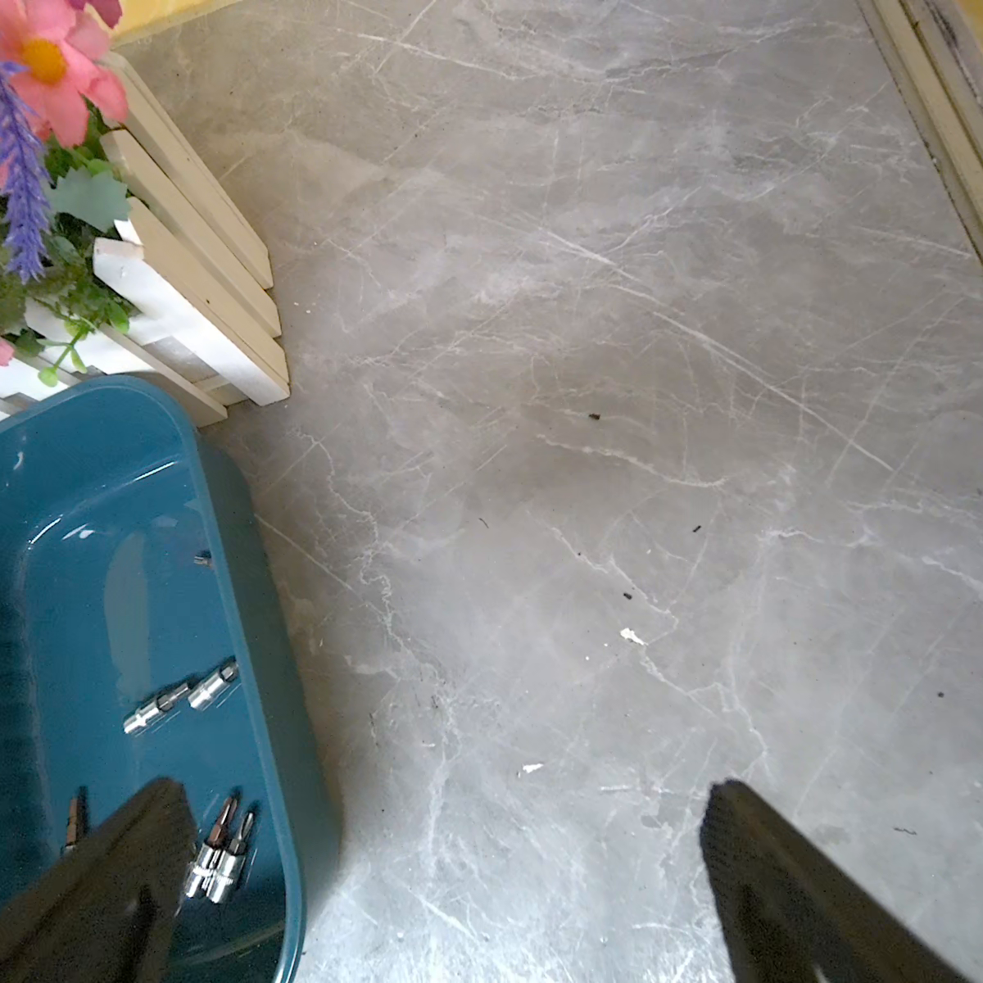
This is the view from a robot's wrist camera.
**Is the glossy teal plastic storage box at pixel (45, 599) at a distance of less than 50 cm from the tips of the gripper fingers? Reply YES or NO.**
YES

